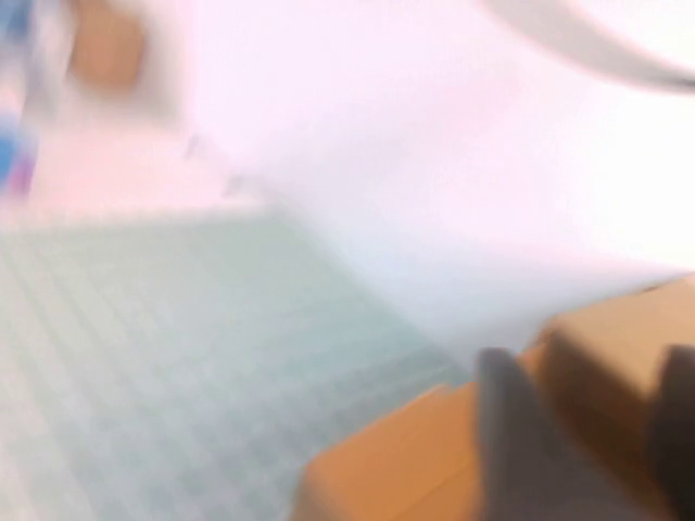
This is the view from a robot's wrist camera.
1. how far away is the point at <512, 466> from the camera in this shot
2.8in.
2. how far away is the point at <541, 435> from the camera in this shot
3.2in.
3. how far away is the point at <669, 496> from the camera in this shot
4.5in.
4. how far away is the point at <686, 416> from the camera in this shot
4.1in.
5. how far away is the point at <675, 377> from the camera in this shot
4.5in.
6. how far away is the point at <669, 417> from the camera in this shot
4.4in.
